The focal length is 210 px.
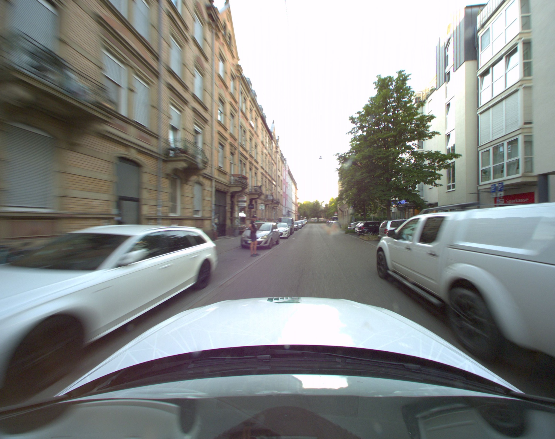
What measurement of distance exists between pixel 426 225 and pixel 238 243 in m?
11.0

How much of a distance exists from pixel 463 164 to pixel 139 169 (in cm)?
2223

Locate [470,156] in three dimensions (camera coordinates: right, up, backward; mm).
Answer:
(15147, 4854, -15991)

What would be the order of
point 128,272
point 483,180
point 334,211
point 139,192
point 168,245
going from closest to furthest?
point 128,272 < point 168,245 < point 139,192 < point 483,180 < point 334,211

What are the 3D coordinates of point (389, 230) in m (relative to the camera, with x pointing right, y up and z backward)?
(2.63, -0.27, -4.82)

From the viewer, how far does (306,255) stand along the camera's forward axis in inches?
368

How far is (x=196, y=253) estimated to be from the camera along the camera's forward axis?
4448 millimetres

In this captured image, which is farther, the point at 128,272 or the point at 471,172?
the point at 471,172

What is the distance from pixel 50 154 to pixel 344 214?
5361cm

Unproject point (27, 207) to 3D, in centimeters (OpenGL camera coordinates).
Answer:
(-641, 30, -548)

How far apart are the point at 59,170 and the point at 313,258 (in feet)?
28.3

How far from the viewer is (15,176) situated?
5220mm

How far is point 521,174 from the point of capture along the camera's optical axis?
38.6 ft

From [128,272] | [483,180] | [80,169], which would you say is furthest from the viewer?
[483,180]

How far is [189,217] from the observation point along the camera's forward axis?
1209 cm

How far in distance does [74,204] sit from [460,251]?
30.3ft

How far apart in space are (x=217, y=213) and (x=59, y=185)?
10294mm

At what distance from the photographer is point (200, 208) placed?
1362 centimetres

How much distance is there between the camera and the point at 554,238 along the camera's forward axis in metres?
1.71

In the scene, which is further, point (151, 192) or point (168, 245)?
point (151, 192)

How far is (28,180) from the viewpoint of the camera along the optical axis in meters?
5.45

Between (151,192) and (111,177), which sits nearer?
(111,177)

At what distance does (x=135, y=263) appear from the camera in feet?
9.73
